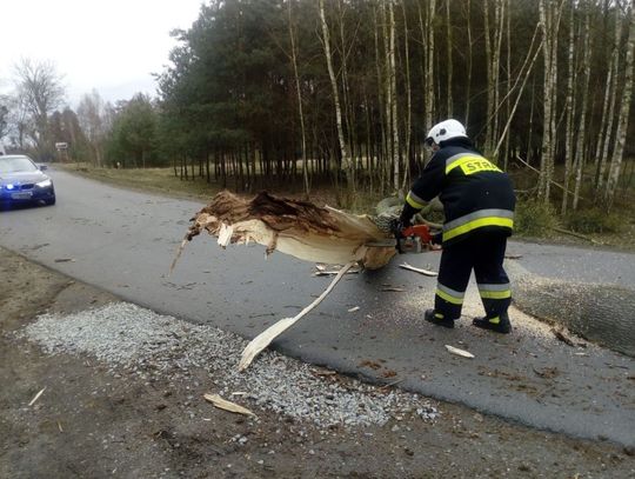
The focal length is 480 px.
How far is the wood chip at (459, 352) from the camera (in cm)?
392.4
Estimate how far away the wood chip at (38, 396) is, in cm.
354.2
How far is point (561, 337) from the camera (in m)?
4.096
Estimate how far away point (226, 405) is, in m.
3.273
